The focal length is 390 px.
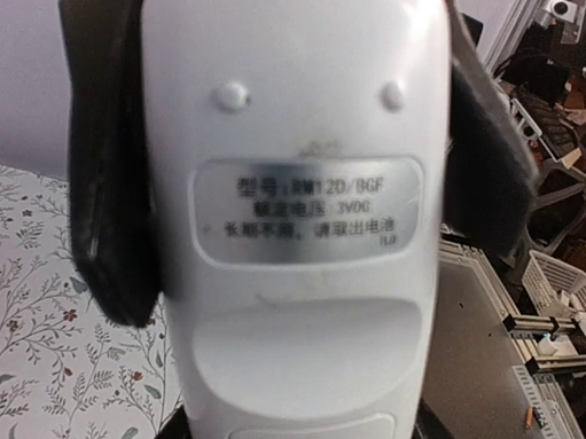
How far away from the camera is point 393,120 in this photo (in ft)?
0.15

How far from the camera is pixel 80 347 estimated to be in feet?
1.29

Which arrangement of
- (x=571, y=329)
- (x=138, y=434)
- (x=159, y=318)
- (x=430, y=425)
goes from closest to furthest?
(x=430, y=425) → (x=138, y=434) → (x=159, y=318) → (x=571, y=329)

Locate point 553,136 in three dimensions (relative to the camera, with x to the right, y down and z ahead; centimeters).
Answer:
(44.8, -14.0, 56.1)

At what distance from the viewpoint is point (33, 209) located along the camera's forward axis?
1.723ft

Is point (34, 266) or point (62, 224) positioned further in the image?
point (62, 224)

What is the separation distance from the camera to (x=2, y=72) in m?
0.53

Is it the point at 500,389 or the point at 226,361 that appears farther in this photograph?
the point at 500,389

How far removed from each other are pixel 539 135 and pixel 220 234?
0.68 m

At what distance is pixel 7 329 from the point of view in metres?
0.37

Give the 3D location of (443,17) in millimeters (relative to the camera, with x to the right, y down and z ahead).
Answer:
(20, -28, 46)

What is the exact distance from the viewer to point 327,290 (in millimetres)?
49

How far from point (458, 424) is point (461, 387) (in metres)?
0.07

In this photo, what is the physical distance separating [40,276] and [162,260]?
50.6 centimetres

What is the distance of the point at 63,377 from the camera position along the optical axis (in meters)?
0.36

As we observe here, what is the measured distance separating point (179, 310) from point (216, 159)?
23mm

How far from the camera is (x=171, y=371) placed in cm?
41.9

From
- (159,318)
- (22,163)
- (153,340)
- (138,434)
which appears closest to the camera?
(138,434)

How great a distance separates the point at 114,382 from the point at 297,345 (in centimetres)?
41.8

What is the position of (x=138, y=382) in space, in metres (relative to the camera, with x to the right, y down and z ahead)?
(-0.174, 0.183, 0.392)

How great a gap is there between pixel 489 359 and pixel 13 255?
0.78 meters

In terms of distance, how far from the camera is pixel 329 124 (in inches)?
1.71

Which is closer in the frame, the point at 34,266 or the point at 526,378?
the point at 34,266
